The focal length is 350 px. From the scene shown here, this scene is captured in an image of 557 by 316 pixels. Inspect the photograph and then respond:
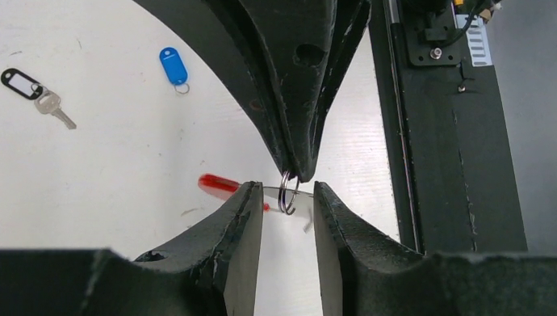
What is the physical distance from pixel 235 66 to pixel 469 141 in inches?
15.82

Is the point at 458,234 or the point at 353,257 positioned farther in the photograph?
the point at 458,234

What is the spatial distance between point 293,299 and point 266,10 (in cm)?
35.7

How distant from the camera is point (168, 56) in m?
0.40

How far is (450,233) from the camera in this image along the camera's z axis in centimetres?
40.3

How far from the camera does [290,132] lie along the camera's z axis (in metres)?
0.13

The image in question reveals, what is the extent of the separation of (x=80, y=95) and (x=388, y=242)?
0.41m

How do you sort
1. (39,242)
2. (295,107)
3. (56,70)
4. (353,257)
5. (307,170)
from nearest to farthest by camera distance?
1. (353,257)
2. (295,107)
3. (307,170)
4. (39,242)
5. (56,70)

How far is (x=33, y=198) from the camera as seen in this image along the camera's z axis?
1.240ft

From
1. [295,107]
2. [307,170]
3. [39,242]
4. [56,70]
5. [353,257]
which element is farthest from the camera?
[56,70]

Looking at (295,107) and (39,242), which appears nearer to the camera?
(295,107)

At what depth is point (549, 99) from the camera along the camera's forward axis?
1.436ft

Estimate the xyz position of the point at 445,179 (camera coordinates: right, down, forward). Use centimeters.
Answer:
(20.0, 2.6, 41.2)

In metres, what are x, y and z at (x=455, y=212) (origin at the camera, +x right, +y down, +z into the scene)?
(0.210, 0.064, 0.407)

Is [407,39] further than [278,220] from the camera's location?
Yes

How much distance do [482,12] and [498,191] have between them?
0.23 meters

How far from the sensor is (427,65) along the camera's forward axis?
0.43 meters

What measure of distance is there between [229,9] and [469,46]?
0.45 m

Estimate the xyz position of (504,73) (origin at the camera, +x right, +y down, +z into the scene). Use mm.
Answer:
(294, -109, 438)

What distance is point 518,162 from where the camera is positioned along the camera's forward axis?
1.385ft

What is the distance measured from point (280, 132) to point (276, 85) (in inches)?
0.96

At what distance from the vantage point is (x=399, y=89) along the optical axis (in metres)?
0.43

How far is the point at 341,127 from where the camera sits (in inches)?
16.19
